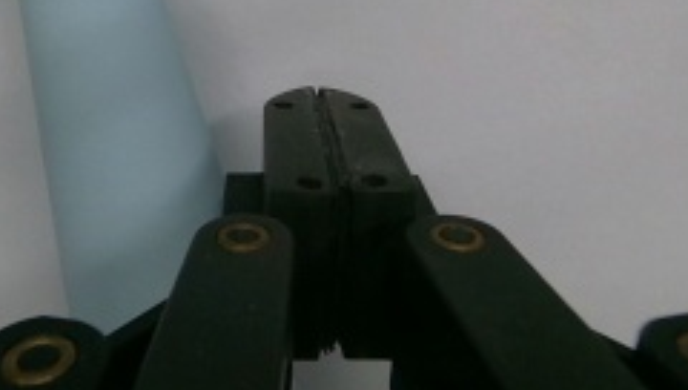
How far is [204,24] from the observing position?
0.123 meters

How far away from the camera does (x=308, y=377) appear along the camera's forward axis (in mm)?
114

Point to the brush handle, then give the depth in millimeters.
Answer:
(84,55), 86 millimeters

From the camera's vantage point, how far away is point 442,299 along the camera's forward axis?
0.218 feet

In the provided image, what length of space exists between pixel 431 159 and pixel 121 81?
64 millimetres

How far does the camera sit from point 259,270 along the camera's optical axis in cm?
6.7

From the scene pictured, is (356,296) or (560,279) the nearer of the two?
(356,296)

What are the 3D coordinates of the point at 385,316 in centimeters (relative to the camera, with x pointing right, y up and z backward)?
(0.5, -1.6, -8.3)

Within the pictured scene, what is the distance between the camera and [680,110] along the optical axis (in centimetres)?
13.9

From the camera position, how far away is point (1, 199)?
10.9cm

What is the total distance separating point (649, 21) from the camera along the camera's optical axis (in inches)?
5.57

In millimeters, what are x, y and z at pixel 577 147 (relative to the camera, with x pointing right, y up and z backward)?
(47, 10, -133)

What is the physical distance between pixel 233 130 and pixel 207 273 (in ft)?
0.191

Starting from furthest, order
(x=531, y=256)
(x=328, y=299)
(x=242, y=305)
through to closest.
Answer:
(x=531, y=256) → (x=328, y=299) → (x=242, y=305)

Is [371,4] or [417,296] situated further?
[371,4]

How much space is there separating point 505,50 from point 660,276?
0.054 m

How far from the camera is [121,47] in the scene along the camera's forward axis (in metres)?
0.087

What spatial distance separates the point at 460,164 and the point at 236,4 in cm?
5.6
